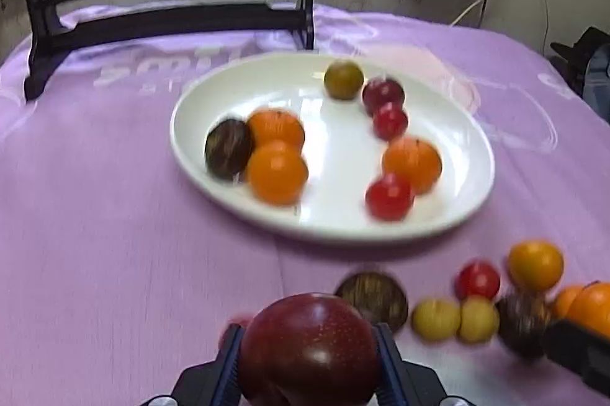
the small red tomato seen at (390, 195) physical width (centimeters) ... 3.0
farther of the white plate and the dark mottled fruit seen at (307, 369) ... white plate
range to the small red tomato seen at (390, 195) (centimeters) ... 23.7
